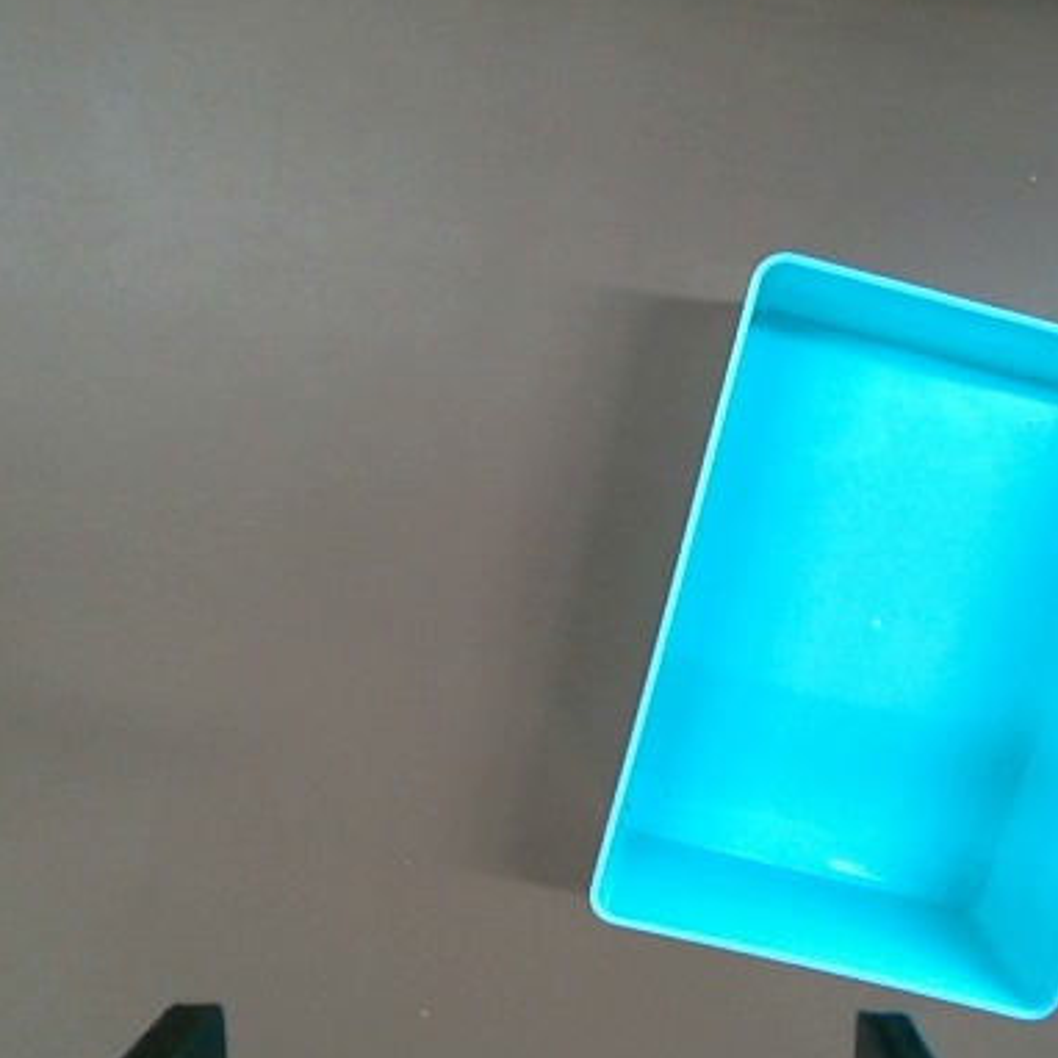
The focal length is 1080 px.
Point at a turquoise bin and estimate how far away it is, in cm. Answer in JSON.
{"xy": [962, 516], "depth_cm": 57.8}
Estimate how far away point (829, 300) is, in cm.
50.3
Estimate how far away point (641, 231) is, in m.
0.552
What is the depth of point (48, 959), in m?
0.639
